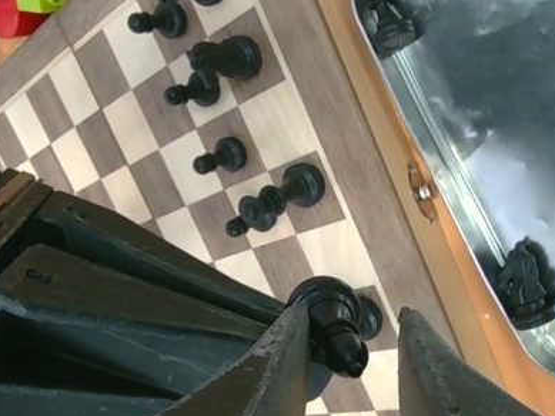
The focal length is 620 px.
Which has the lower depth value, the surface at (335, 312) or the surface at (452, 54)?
the surface at (335, 312)
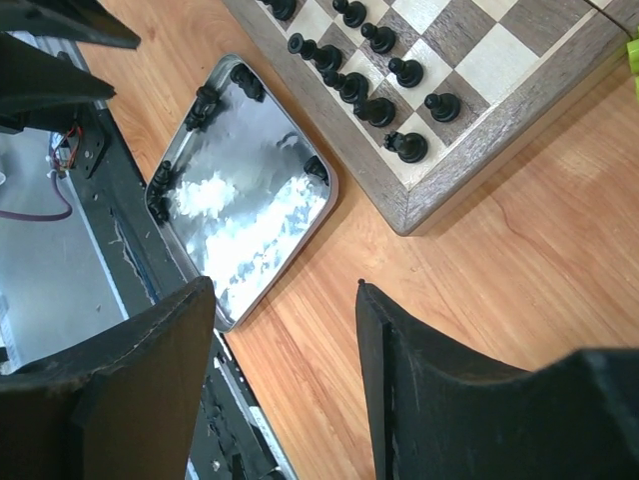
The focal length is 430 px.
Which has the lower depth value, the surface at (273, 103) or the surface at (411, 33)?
the surface at (411, 33)
